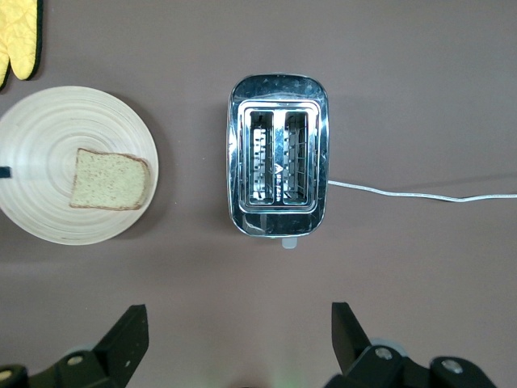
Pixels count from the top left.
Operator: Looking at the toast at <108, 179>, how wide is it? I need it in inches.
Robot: 6.2
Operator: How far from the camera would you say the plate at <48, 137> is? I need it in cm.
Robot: 61.0
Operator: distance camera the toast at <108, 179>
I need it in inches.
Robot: 24.8
